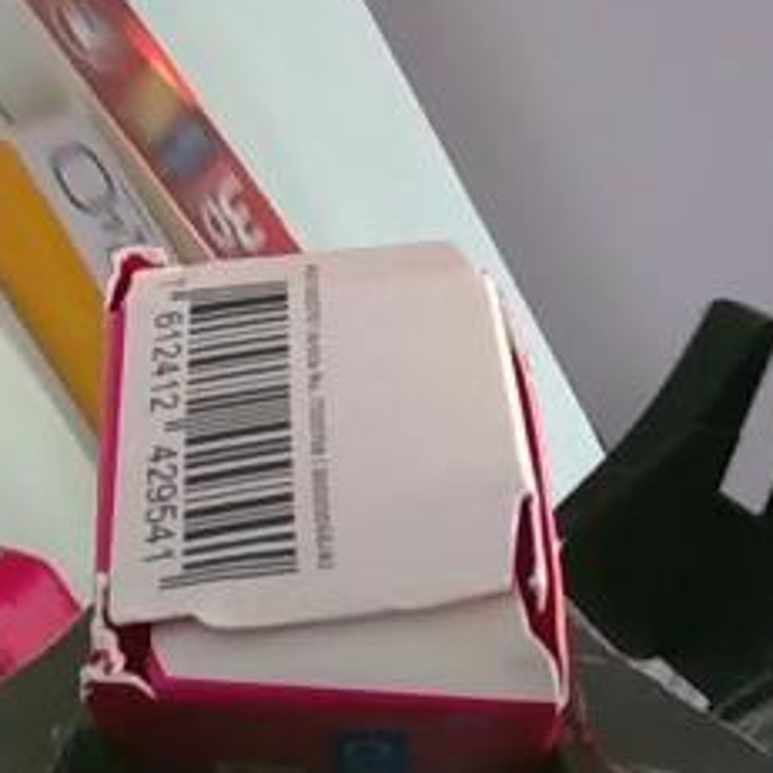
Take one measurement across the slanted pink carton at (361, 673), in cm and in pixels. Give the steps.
Physical span ≈ 3.3 cm
Endpoints: (84, 683), (566, 667)
Span in the image = sqrt((566 - 84)^2 + (683 - 667)^2) = 482 px
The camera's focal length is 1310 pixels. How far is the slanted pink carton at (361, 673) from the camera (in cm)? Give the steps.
Depth = focal length * physical span / span in the image = 1310 * 3.3 / 482 = 9.0 cm
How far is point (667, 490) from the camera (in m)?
0.34
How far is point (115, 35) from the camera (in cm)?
51.1
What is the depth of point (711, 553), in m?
0.35
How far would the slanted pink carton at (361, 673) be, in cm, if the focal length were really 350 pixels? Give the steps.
Depth = focal length * physical span / span in the image = 350 * 3.3 / 482 = 2.4 cm
